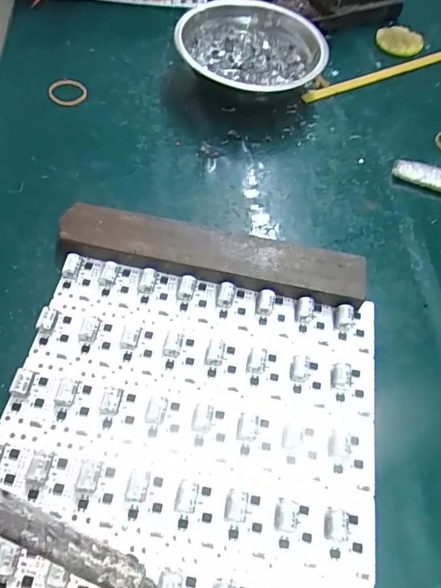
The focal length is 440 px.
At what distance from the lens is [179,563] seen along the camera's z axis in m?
0.21

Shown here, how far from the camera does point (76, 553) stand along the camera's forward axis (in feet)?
0.50

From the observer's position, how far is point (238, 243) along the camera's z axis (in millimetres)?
287

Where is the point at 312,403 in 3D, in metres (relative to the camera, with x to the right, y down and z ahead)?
(0.053, 0.063, 0.254)

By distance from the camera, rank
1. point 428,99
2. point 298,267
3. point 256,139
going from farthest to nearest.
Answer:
point 428,99 > point 256,139 > point 298,267

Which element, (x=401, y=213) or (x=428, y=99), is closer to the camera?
(x=401, y=213)

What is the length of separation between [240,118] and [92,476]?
29.1cm

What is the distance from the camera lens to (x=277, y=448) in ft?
0.79

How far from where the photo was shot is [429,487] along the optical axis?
0.24 metres

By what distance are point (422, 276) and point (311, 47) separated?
218 mm

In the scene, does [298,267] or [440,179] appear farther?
[440,179]

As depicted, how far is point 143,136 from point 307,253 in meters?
0.17

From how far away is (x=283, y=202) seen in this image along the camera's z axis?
328mm

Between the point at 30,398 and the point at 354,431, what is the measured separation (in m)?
0.18

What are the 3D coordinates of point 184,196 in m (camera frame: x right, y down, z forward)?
(-0.026, -0.072, 0.324)

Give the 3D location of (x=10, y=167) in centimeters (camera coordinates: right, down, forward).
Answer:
(-16.0, -9.6, 33.5)

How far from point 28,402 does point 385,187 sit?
11.53 inches

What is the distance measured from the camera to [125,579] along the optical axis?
160 mm

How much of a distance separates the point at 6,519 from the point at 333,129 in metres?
0.35

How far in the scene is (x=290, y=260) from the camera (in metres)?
0.28

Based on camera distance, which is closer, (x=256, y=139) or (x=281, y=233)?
(x=281, y=233)

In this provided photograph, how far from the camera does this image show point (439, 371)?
0.28 metres

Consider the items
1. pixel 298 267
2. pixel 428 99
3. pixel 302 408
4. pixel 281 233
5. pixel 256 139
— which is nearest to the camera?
pixel 302 408
